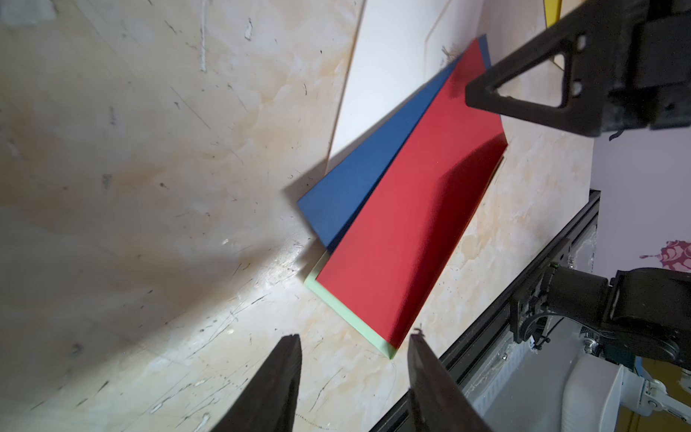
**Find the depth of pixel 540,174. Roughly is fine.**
33 centimetres.

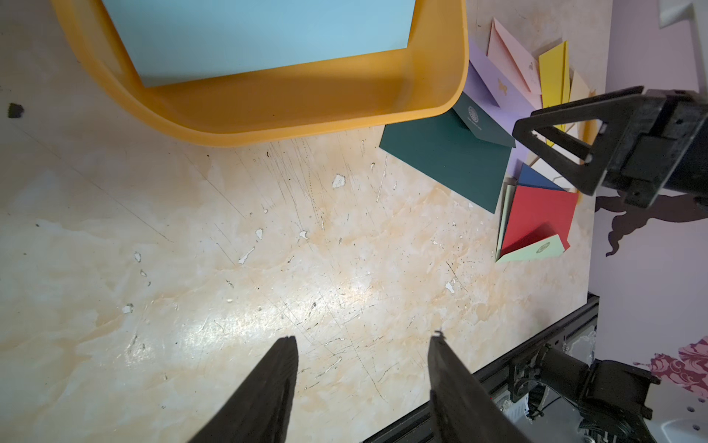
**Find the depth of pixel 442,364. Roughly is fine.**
8 centimetres.

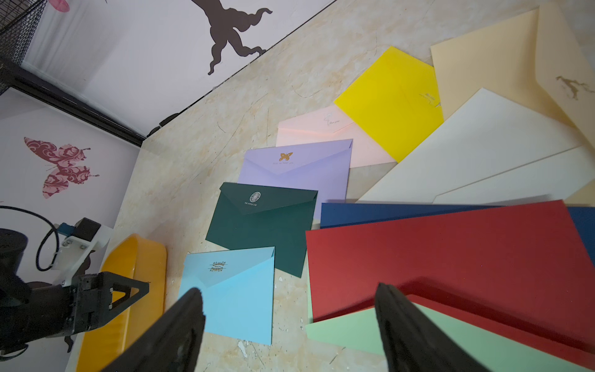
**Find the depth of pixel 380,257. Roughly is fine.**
22 centimetres.

